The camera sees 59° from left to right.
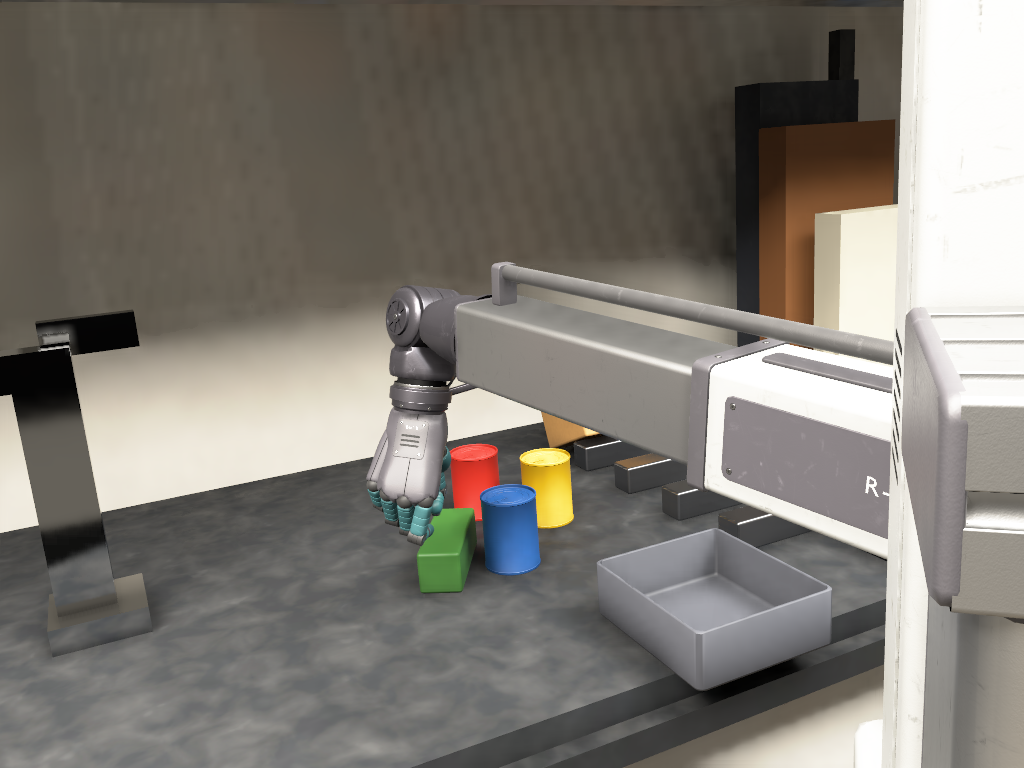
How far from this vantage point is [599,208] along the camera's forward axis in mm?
1746

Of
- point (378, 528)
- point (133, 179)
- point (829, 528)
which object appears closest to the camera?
point (829, 528)

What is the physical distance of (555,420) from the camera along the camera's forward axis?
4.856 feet

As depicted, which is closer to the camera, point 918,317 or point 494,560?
point 918,317

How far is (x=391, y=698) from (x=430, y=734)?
0.235 ft

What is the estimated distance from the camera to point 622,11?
168.9cm

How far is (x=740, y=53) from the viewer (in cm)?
181.9

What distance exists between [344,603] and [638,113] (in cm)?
113.6

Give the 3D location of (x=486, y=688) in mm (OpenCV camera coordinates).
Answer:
(-24, 284, 845)

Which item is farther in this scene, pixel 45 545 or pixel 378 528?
pixel 378 528

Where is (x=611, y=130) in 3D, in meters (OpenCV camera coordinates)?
(0.190, -0.483, 1.725)

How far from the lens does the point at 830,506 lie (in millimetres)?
561

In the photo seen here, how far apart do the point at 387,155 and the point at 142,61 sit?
0.401m

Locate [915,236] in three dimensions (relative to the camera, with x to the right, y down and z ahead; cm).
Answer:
(12.7, -4.6, 28.5)

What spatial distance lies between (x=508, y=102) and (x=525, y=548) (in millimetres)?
894

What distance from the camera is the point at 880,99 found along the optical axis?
2.000 meters

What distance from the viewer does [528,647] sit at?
910 mm

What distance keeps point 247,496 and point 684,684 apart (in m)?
0.800

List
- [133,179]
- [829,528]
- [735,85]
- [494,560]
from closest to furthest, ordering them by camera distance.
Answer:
[829,528], [494,560], [133,179], [735,85]

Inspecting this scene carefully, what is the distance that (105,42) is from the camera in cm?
133.5

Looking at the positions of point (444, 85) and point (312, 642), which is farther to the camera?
point (444, 85)

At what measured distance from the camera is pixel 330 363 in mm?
1573

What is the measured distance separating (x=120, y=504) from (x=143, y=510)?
0.388 feet
